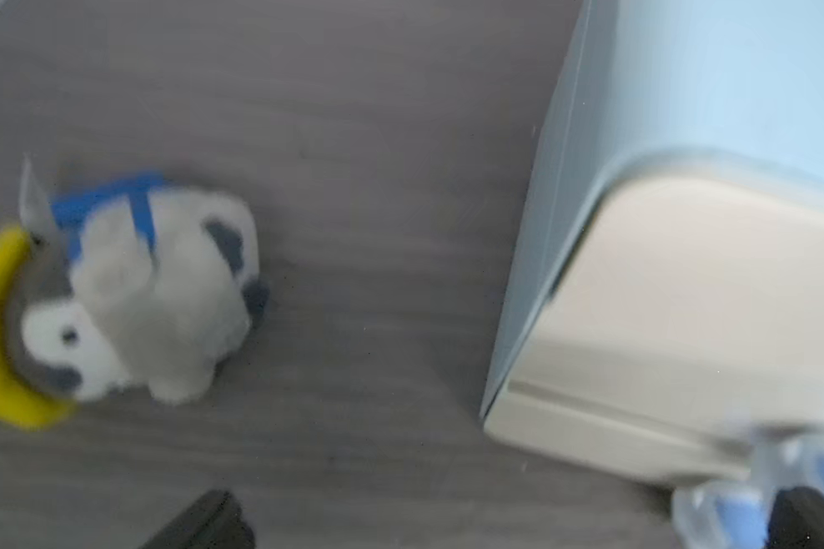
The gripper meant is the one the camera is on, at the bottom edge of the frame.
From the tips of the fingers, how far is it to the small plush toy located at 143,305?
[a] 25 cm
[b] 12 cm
[b] 12 cm
